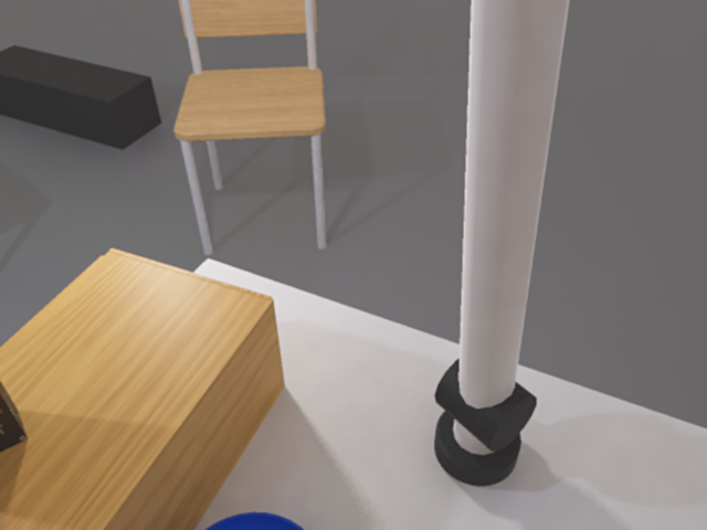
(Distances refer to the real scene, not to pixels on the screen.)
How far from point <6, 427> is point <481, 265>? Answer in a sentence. The direct distance between point <481, 265> and point <6, 427> works out to 43.0 centimetres.
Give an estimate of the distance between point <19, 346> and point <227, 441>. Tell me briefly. The distance separating point <19, 346> and point <227, 441> is roughly 23.7 centimetres.
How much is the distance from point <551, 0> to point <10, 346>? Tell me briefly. The 3D distance between point <551, 0> and point <10, 346> comes to 60.6 centimetres.
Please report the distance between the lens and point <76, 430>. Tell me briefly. The depth of point <76, 430> is 58.9 centimetres.
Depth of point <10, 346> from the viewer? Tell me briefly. Point <10, 346> appears at a camera distance of 66.7 centimetres.
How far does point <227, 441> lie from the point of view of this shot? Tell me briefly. The scene depth at point <227, 441> is 69.5 centimetres.
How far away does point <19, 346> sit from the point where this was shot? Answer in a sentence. From the viewpoint of this photo, point <19, 346> is 66.7 centimetres away.
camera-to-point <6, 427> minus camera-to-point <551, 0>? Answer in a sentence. Along the optical axis, point <6, 427> is offset behind point <551, 0> by 20.7 centimetres.
